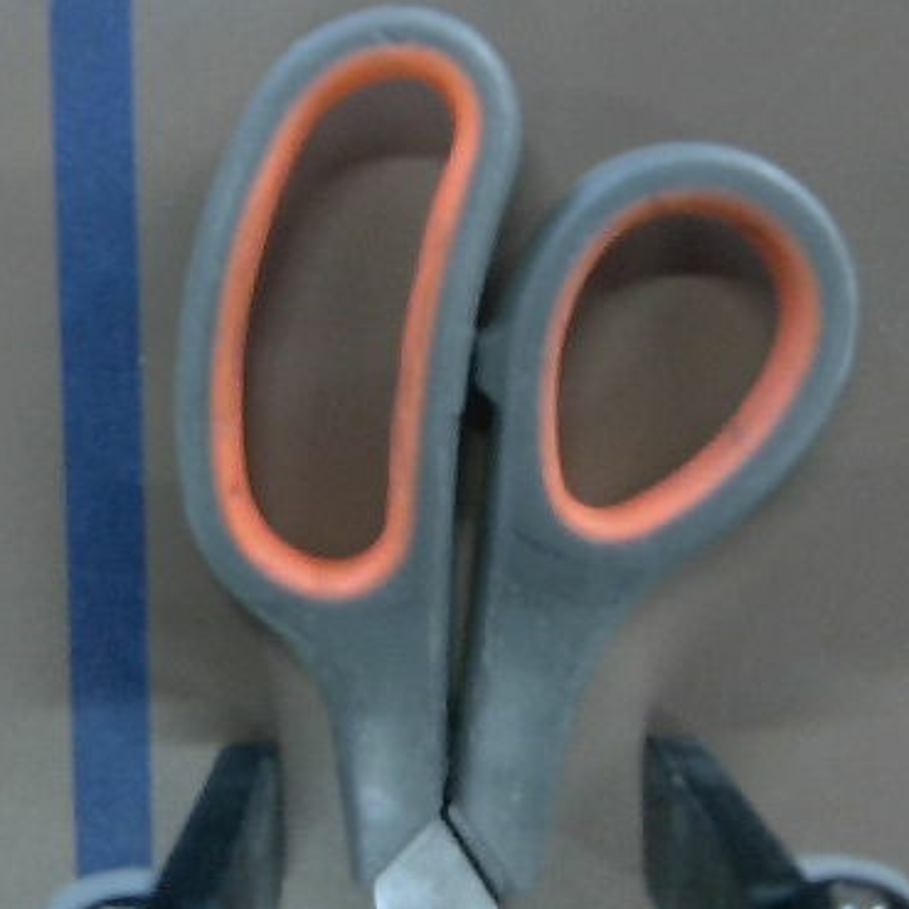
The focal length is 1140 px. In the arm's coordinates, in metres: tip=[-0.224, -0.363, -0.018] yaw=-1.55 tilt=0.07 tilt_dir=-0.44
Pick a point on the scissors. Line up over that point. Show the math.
Scissors: pixel (447, 806)
Where the gripper would land: (457, 802)
Offset right in the image ≈ -0.003 m
Offset up in the image ≈ 0.006 m
Image right, in the arm's axes = (cos(yaw), sin(yaw)) = (cos(-1.55), sin(-1.55)) = (0.021, -1.000)
Image up, in the arm's axes = (-sin(yaw), cos(yaw)) = (1.000, 0.021)
Move = offset right · image right + offset up · image up = -0.003 · (0.021, -1.000) + 0.006 · (1.000, 0.021) = (0.006, 0.003) m
Target = tip + move = (-0.224, -0.363) + (0.006, 0.003) = (-0.218, -0.360) m
Length of the move = √(0.006² + 0.003²) = 0.007 m
Lined up before moving (within 0.02 m)? 0.007 < 0.02, so yes
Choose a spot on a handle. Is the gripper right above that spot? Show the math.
Handle: pixel (363, 614)
Where the gripper would land: (457, 802)
Offset right in the image ≈ -0.012 m
Offset up in the image ≈ 0.032 m
Image right, in the arm's axes = (cos(yaw), sin(yaw)) = (cos(-1.55), sin(-1.55)) = (0.021, -1.000)
Image up, in the arm's axes = (-sin(yaw), cos(yaw)) = (1.000, 0.021)
Move = offset right · image right + offset up · image up = -0.012 · (0.021, -1.000) + 0.032 · (1.000, 0.021) = (0.032, 0.013) m
Target = tip + move = (-0.224, -0.363) + (0.032, 0.013) = (-0.192, -0.350) m
Length of the move = √(0.032² + 0.013²) = 0.035 m
Lined up (within 0.02 m)? 0.035 ≥ 0.02, so no
